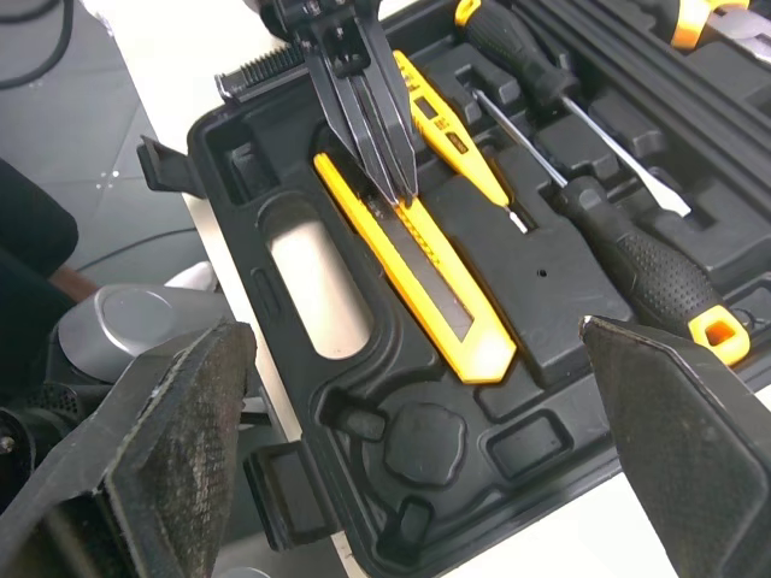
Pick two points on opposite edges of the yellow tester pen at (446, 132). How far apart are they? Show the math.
Real size ≈ 1.7 cm
Endpoints: (432, 144), (461, 121)
Size in pixels = √((461 - 432)² + (144 - 121)²) = 37 px
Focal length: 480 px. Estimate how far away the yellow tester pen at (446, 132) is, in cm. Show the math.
Distance = focal length × real size / size in pixels = 480 × 1.7 / 37 = 22.1 cm
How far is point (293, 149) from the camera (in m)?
0.223
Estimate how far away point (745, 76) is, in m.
0.184
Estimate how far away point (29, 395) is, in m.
0.310
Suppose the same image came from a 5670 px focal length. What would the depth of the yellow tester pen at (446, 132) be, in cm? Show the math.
Distance = focal length × real size / size in pixels = 5670 × 1.7 / 37 = 260.5 cm
